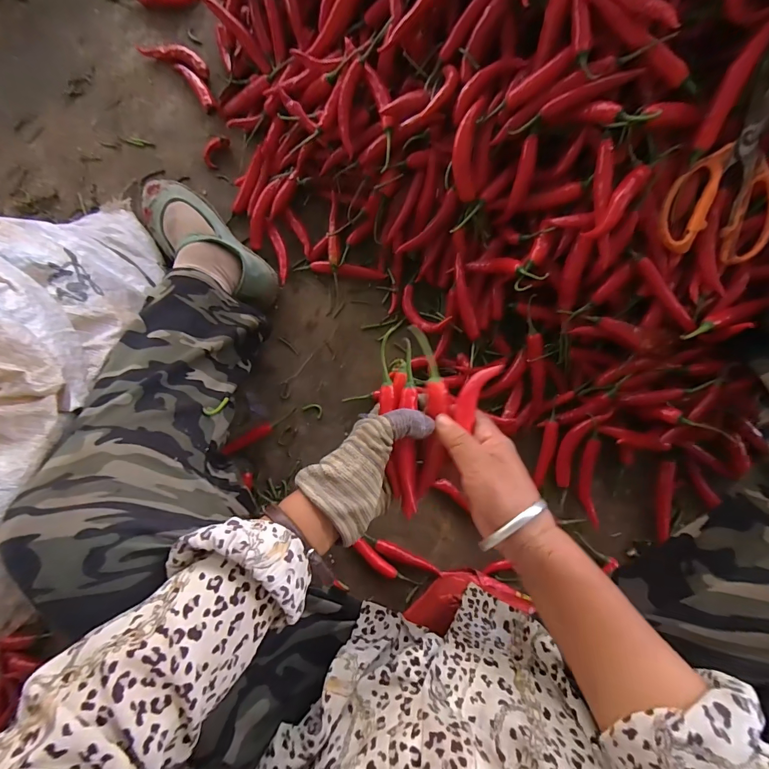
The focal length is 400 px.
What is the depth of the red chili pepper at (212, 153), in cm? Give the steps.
Endpoints: (224, 137), (208, 168)
Actual size ≈ 5.0 cm
Size in pixels = sqrt((224 - 208)^2 + (168 - 137)^2) = 35 px
Depth = focal length * actual size / size in pixels = 400 * 5.0 / 35 = 57.1 cm
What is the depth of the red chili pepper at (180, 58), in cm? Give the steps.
Endpoints: (137, 48), (209, 77)
Actual size ≈ 11.1 cm
Size in pixels = sqrt((209 - 137)^2 + (77 - 48)^2) = 78 px
Depth = focal length * actual size / size in pixels = 400 * 11.1 / 78 = 56.9 cm
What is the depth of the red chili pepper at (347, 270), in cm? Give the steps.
Endpoints: (308, 265), (386, 275)
Actual size ≈ 10.7 cm
Size in pixels = sqrt((386 - 308)^2 + (275 - 265)^2) = 79 px
Depth = focal length * actual size / size in pixels = 400 * 10.7 / 79 = 54.2 cm
